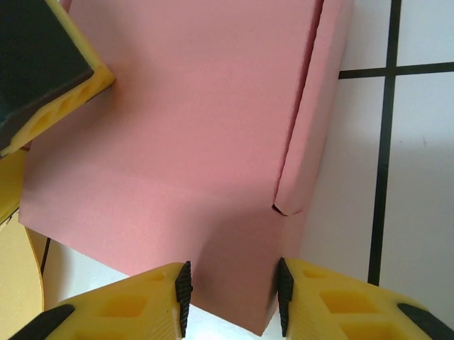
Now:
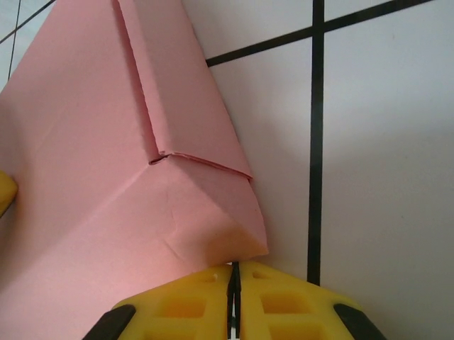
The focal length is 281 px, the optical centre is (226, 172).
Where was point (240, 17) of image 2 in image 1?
out of view
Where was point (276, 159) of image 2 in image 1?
out of view
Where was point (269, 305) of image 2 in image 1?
on the gripper
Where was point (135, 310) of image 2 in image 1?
on the gripper
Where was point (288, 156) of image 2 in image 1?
out of view
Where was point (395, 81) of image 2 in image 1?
out of view
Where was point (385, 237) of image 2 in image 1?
out of view
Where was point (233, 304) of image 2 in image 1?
on the gripper
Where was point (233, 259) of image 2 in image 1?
on the gripper
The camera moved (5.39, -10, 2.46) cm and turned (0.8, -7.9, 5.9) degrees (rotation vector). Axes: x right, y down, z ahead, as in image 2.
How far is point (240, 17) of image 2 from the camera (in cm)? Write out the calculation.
Same point in image 1: out of view, so can't triangulate
Estimated depth ~ 11.2 cm
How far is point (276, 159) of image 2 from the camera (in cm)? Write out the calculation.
Same point in image 1: out of view, so can't triangulate
Estimated depth ~ 9.5 cm
